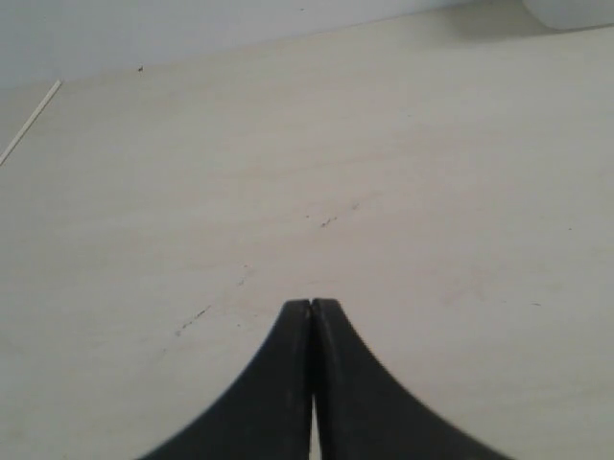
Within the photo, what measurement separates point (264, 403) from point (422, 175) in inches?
12.94

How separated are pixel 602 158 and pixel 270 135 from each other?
0.282 m

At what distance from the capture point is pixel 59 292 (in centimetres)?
36.1

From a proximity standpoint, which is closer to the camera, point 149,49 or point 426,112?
point 426,112

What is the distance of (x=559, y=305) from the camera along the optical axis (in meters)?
0.275

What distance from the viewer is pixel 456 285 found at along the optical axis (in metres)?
0.298

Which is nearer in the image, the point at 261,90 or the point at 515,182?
the point at 515,182

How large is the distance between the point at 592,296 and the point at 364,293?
0.131 meters

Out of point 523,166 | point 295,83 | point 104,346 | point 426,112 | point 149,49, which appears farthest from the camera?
point 149,49

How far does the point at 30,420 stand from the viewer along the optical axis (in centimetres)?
28.6

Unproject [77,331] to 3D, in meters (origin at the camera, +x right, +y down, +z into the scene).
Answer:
(-0.158, 0.085, 0.330)

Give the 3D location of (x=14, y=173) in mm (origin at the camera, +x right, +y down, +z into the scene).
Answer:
(-307, -37, 505)

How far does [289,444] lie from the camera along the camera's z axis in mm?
60

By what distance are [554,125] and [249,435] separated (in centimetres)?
40.7

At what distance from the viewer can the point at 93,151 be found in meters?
0.508

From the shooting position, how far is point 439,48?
1.743ft

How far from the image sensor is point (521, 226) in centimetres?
32.2
